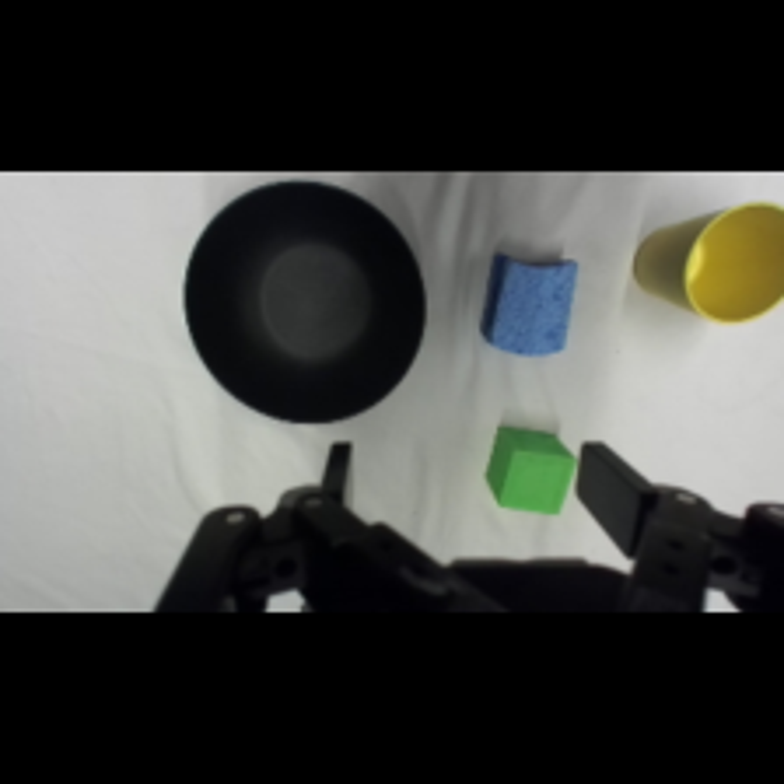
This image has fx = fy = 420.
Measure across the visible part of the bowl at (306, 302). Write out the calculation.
Physical size ≈ 17.9 cm
Opposite edges: (187, 302), (425, 302)
Size in pixels = 425 - 187 = 238 px
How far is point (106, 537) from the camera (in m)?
0.440
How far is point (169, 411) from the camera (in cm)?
39.7
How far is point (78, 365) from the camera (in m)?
0.385
